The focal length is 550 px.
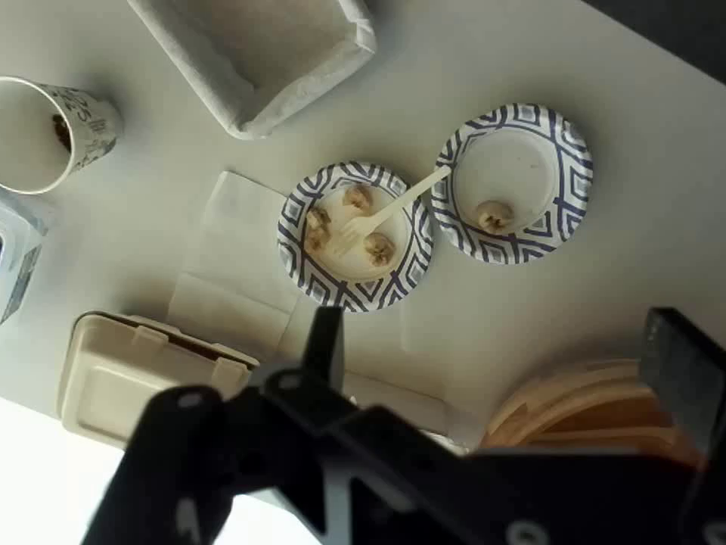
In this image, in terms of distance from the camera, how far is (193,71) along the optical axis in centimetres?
44.0

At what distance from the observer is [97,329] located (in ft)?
1.809

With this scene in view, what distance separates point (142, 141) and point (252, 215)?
0.124 meters

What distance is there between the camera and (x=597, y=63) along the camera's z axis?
49.8 centimetres

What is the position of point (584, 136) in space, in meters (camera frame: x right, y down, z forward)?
(0.210, -0.129, 0.521)

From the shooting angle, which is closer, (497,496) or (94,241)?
(497,496)

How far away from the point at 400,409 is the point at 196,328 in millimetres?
240

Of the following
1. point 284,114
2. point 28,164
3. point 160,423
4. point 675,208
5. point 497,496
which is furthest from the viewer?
point 675,208

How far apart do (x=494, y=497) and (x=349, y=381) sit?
0.544 metres

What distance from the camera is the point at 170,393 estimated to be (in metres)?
0.109

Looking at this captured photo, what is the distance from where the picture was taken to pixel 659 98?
1.655ft

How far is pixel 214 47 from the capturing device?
0.489m

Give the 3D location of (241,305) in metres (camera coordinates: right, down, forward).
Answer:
(-0.130, 0.035, 0.601)

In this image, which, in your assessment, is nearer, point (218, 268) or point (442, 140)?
point (442, 140)

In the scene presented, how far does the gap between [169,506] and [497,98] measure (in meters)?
0.498

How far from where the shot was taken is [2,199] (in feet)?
1.825

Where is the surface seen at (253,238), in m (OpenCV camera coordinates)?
(-0.112, -0.035, 0.574)

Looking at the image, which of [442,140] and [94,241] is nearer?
[442,140]

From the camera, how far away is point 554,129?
1.639ft

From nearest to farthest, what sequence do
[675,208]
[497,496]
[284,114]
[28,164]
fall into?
[497,496], [284,114], [28,164], [675,208]

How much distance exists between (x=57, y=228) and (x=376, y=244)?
329mm

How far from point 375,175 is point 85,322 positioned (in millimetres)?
319

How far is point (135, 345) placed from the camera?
553 mm
